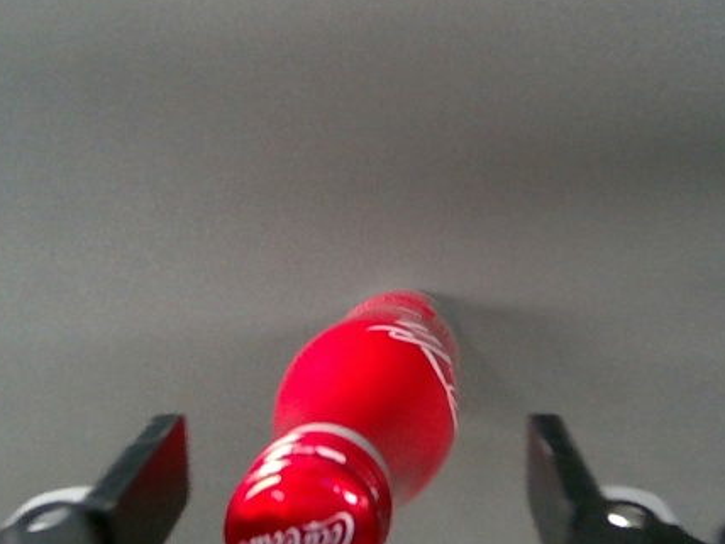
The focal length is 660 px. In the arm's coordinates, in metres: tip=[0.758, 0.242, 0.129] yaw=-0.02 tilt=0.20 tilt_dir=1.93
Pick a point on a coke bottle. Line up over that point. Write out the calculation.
Coke bottle: at (363, 416)
Going straight down, the gripper lands at: (349, 432)
Offset right in the picture ≈ 0.006 m
Offset up in the picture ≈ 0.008 m
Picture right, in the arm's axes = (cos(yaw), sin(yaw)) = (cos(-0.02), sin(-0.02)) = (1.000, -0.020)
Picture up, in the arm's axes = (-sin(yaw), cos(yaw)) = (0.020, 1.000)
Move = offset right · picture right + offset up · picture up = 0.006 · (1.000, -0.020) + 0.008 · (0.020, 1.000) = (0.006, 0.008) m
New position = tip + move = (0.758, 0.242) + (0.006, 0.008) = (0.764, 0.250) m
Length of the move = √(0.006² + 0.008²) = 0.010 m
Lined up already (within 0.02 m)? 0.010 < 0.02, so yes
